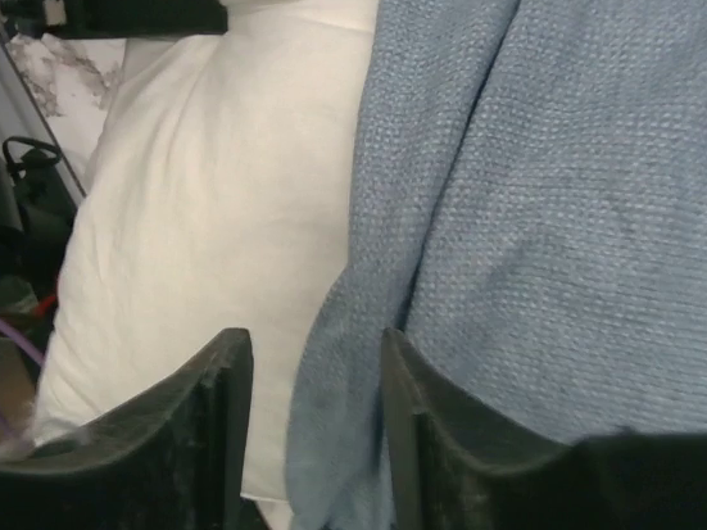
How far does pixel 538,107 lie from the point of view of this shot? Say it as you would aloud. nineteen centimetres
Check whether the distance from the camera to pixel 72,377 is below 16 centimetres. no
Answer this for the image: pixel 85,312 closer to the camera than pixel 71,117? yes
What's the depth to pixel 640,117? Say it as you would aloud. eighteen centimetres
